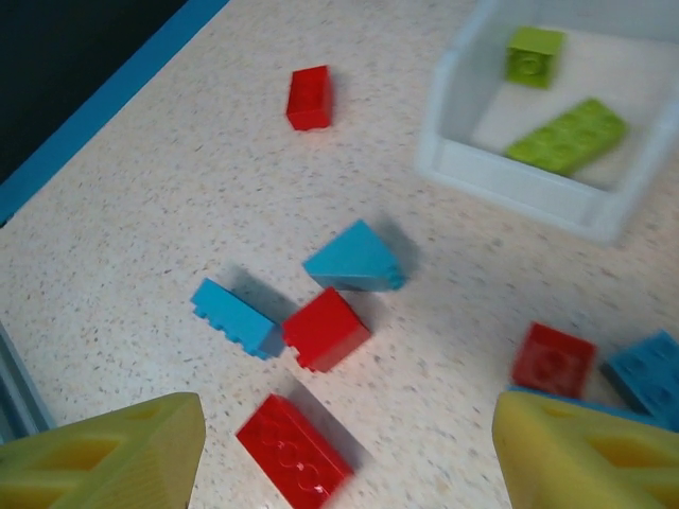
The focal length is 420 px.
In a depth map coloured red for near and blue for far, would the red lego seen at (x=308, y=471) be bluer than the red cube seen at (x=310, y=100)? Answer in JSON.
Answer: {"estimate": "no"}
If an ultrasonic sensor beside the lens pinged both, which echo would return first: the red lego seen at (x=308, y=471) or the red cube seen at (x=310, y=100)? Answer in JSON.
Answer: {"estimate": "the red lego"}
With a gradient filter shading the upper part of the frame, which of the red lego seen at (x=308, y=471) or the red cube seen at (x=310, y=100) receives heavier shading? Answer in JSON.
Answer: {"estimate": "the red cube"}
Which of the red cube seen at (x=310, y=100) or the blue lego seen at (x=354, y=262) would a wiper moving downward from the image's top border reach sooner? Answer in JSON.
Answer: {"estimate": "the red cube"}
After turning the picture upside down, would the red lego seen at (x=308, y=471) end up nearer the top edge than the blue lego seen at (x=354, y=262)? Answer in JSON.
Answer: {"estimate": "yes"}
